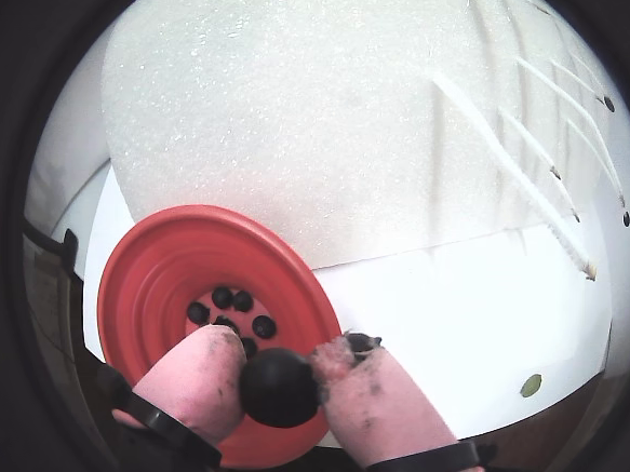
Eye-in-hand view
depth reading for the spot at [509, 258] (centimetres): 15.2
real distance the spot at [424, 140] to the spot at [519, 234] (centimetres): 5.2
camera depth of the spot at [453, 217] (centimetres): 15.4
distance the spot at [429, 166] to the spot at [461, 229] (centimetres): 2.8
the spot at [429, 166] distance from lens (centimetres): 15.6
